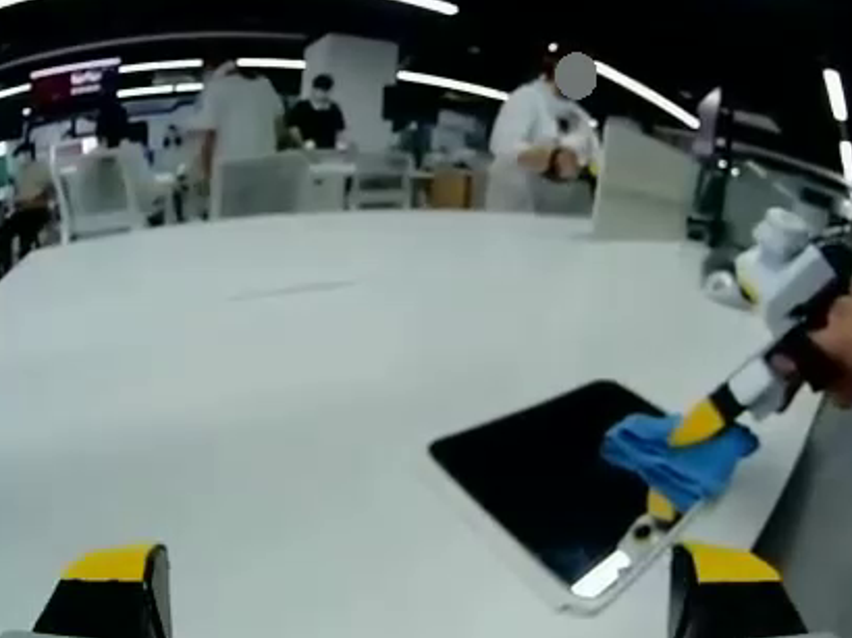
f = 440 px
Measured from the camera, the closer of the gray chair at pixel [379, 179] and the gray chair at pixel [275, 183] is the gray chair at pixel [275, 183].
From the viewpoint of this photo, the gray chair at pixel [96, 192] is 167 cm away.
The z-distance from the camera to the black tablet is 30 cm.
